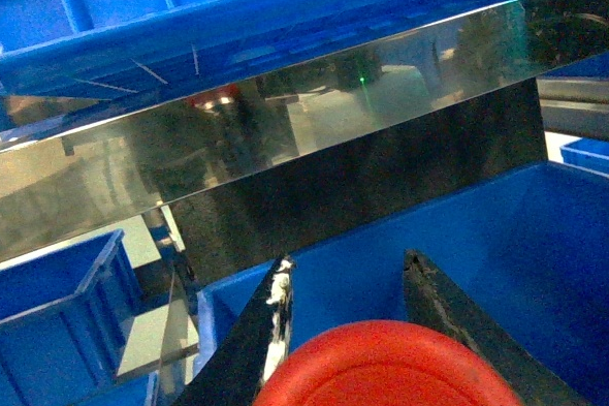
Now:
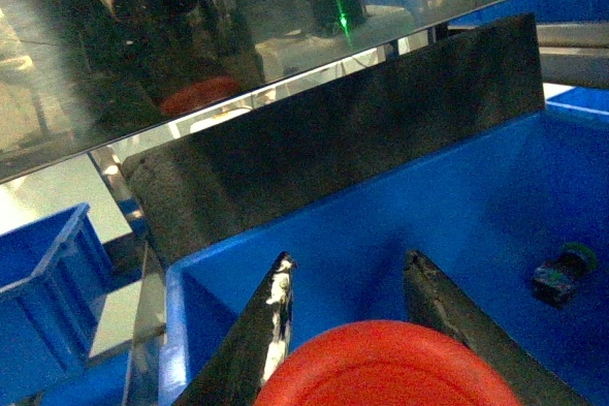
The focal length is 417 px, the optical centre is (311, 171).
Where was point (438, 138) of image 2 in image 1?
[446, 183]
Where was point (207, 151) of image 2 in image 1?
[240, 189]
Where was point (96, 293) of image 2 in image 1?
[126, 315]
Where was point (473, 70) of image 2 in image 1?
[478, 123]
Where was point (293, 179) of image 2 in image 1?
[314, 215]
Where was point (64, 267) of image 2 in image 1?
[101, 287]
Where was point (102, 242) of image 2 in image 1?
[133, 267]
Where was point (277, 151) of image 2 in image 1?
[300, 190]
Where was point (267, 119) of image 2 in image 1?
[293, 162]
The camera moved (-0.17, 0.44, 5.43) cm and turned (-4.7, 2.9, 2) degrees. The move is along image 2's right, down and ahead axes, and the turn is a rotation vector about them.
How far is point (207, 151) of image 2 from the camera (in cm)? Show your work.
Same point in image 1: (240, 189)
Lens distortion: small
Without the rotation = (240, 189) rotated by (4.7, -2.9, -2) degrees = (218, 158)
Disparity in x = 218 - 207 = 11 px
Pixels from centre = 218 - 311 = -93 px
Depth = (focal length * move right - pixels from centre * move ahead) / disparity = (417 * (-0.17) - (-93) * 5.43) / 11 = (-70.89 - (-504.99)) / 11 = 434.1 / 11 = 39.5 cm
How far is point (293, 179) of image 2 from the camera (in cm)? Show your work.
Same point in image 1: (314, 215)
Lens distortion: small
Without the rotation = (314, 215) rotated by (4.7, -2.9, -2) degrees = (294, 181)
Disparity in y = 181 - 179 = 2 px, too small to triangulate
Depth: about 41.9 cm
